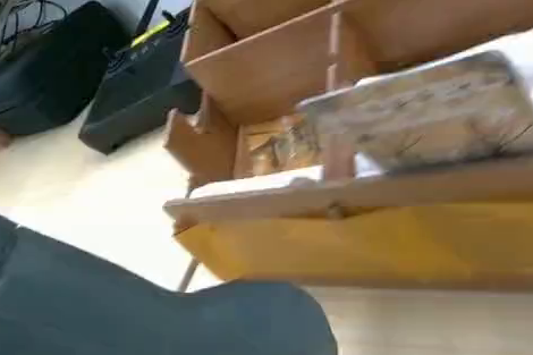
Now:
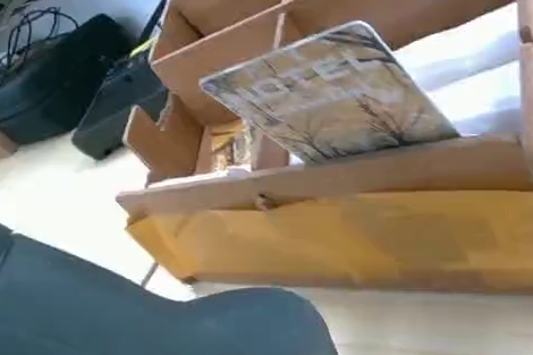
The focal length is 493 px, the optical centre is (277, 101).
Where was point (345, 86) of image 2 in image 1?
[457, 106]
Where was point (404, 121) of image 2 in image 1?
[507, 136]
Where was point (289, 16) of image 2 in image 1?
[343, 15]
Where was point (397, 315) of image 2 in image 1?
[471, 318]
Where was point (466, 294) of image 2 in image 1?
out of view
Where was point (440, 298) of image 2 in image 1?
[515, 300]
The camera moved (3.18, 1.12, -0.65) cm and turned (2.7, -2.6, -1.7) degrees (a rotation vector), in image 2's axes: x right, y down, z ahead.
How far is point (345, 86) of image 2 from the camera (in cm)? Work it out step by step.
Match in image 1: (457, 106)
Lens distortion: small
Without the rotation = (457, 106) rotated by (-2.7, 2.6, 1.7) degrees = (483, 135)
Shift in x = 483 − 345 = 138 px
Pixels from centre = 483 − 277 = 206 px
Depth = (focal length × move right − pixels from centre × move ahead) ÷ shift = (493 × 3.18 − 206 × (-0.65)) ÷ 138 = (1567.74 − (-133.9)) ÷ 138 = 1701.64 ÷ 138 = 12.3 cm
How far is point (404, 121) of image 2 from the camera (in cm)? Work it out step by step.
Match in image 1: (507, 136)
Lens distortion: small
Without the rotation = (507, 136) rotated by (-2.7, 2.6, 1.7) degrees = (535, 168)
Shift in x = 535 − 404 = 131 px
Pixels from centre = 535 − 277 = 258 px
Depth = (focal length × move right − pixels from centre × move ahead) ÷ shift = (493 × 3.18 − 258 × (-0.65)) ÷ 131 = (1567.74 − (-167.7)) ÷ 131 = 1735.44 ÷ 131 = 13.2 cm
